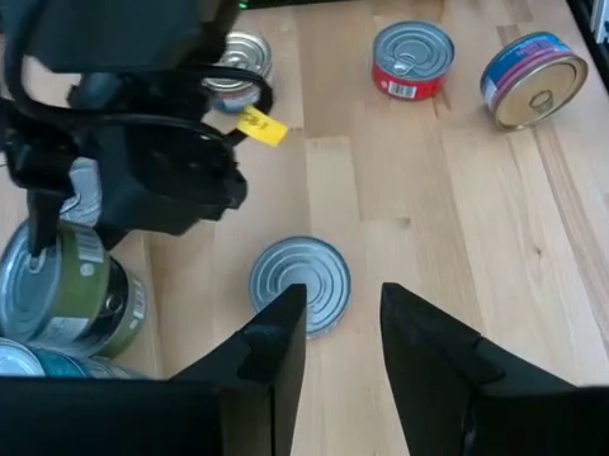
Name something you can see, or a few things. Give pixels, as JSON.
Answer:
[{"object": "silver-lidded tin", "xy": [305, 278]}]

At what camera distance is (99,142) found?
0.650 feet

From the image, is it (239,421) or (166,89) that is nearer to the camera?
(239,421)

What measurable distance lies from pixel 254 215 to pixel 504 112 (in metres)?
0.262

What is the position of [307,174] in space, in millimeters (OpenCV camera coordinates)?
(3, -54, 415)

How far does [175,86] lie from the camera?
20.8 centimetres

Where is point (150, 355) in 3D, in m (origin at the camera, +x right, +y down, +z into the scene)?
(-0.117, 0.097, 0.310)

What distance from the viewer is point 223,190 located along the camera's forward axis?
0.683ft

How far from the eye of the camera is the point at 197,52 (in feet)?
0.666

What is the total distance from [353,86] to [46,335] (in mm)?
372

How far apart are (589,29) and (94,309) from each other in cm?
60.4

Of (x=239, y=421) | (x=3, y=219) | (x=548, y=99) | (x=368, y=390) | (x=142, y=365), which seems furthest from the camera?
(x=548, y=99)

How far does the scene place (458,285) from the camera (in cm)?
36.2

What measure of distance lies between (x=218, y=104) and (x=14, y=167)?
260mm

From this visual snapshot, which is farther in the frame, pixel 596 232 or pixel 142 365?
pixel 596 232

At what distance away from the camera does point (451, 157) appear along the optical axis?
416 mm

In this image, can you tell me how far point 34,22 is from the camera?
0.145 meters

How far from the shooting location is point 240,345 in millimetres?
70
